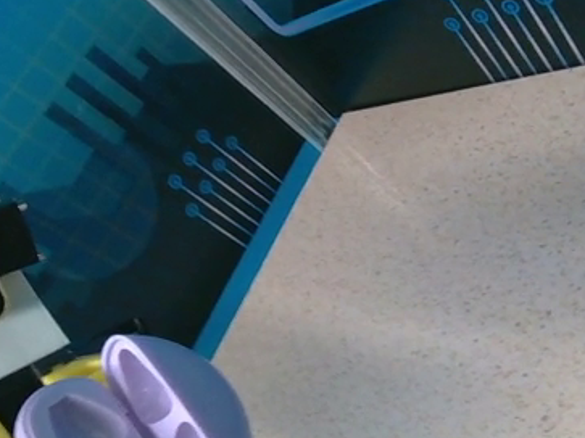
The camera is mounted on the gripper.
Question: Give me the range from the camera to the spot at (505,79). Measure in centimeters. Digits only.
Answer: 67.9

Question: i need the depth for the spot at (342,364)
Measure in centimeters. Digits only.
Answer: 60.8

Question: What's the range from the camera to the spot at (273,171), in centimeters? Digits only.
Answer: 93.4

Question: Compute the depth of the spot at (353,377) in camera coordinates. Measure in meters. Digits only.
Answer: 0.586

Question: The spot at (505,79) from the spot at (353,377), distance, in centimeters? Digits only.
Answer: 36.3

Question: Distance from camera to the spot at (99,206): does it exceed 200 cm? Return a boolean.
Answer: False

